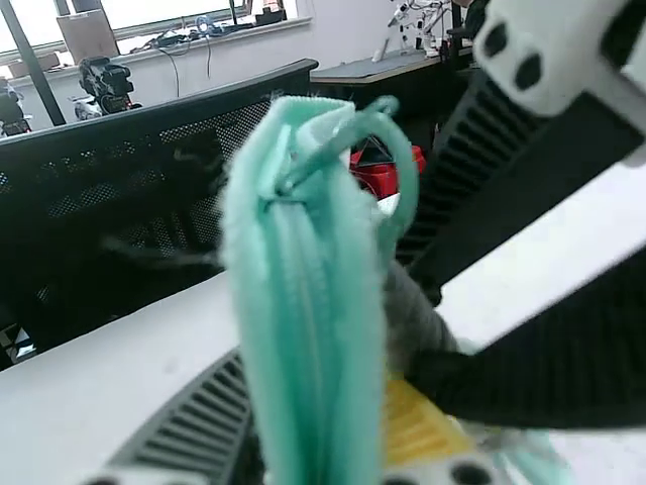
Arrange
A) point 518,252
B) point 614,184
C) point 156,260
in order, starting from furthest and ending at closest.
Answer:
point 156,260
point 614,184
point 518,252

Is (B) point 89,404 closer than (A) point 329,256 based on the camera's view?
No

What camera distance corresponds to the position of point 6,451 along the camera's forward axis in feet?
1.02

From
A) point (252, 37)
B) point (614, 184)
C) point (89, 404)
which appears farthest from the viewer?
point (252, 37)

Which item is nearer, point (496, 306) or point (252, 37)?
point (496, 306)

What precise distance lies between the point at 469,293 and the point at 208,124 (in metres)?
0.34

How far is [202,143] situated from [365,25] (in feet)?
10.11

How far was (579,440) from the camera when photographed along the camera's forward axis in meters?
0.24

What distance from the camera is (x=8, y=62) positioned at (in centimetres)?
203.1

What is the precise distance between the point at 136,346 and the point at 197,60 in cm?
282.2

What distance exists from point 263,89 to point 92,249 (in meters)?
0.27

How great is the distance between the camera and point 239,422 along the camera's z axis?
8.8cm

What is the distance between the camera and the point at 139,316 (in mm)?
425

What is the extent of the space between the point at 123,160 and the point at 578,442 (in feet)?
1.49

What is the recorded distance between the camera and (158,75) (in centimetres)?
275.4

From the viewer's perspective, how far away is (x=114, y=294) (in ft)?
1.84

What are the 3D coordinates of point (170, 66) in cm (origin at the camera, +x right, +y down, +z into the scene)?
(-91.6, -107.5, 276.1)

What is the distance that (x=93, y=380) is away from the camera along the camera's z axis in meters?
0.36

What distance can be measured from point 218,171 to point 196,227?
0.08 metres

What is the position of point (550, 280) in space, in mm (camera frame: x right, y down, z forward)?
(180, 28, 360)

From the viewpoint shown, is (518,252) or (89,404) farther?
(518,252)

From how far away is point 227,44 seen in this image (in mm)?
2894

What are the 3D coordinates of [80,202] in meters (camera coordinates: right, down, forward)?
(-0.252, -0.044, 0.478)
